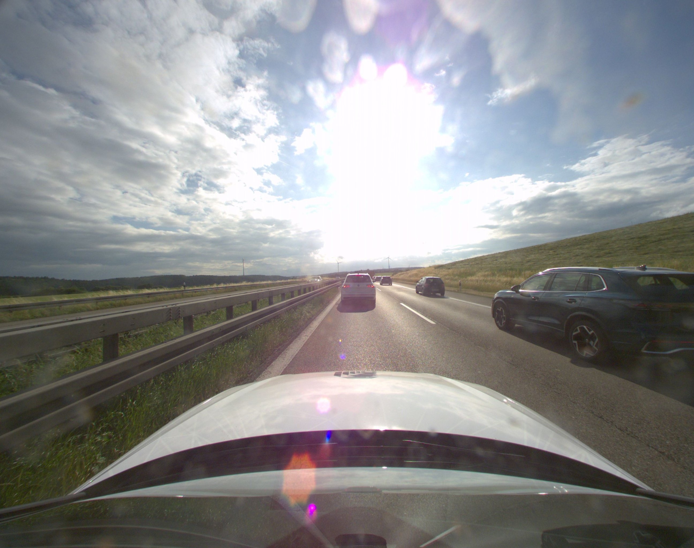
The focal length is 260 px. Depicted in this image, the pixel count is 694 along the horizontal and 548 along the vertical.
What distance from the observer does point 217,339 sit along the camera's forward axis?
13.6 feet

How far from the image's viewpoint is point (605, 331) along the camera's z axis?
4.14 m

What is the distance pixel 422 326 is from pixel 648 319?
4.61 metres

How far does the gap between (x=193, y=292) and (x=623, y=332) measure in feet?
98.3

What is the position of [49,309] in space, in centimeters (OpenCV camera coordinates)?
(-1606, 194, 1377)

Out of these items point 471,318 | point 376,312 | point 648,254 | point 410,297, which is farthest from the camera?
point 648,254

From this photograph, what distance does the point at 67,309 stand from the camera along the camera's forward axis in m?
14.5

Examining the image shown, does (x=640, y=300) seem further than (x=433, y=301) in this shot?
No

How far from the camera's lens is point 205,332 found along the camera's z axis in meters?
4.14

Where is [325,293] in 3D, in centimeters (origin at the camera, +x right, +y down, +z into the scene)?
(-171, 135, 1696)

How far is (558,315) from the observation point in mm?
5033

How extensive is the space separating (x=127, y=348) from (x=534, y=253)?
265 ft

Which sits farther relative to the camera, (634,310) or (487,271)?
(487,271)

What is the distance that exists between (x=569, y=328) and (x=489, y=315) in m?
4.83

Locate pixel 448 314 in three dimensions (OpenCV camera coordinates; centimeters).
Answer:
(364, 158, 982)

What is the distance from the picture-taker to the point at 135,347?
4.43m

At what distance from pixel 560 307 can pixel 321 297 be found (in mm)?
10300

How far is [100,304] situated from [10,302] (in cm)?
384

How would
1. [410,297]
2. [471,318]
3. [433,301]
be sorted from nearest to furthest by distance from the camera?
[471,318]
[433,301]
[410,297]

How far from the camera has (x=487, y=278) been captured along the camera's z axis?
34.9 metres

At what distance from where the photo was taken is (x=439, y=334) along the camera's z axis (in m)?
6.58

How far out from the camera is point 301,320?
8.43 metres
